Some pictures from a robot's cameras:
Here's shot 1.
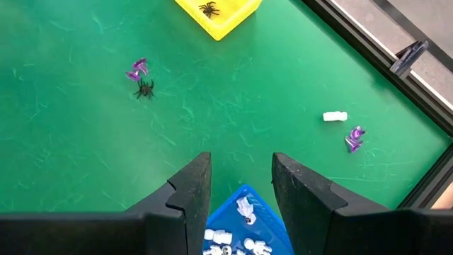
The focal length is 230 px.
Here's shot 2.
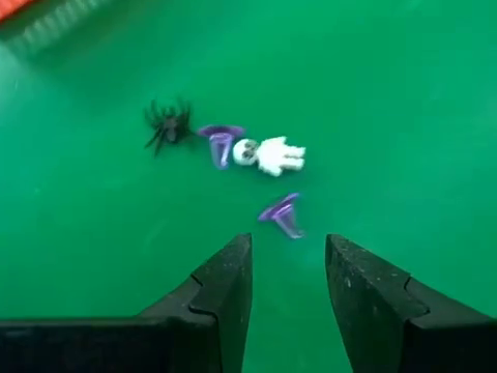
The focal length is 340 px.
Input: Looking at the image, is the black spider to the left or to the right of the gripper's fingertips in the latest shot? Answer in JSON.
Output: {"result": "left"}
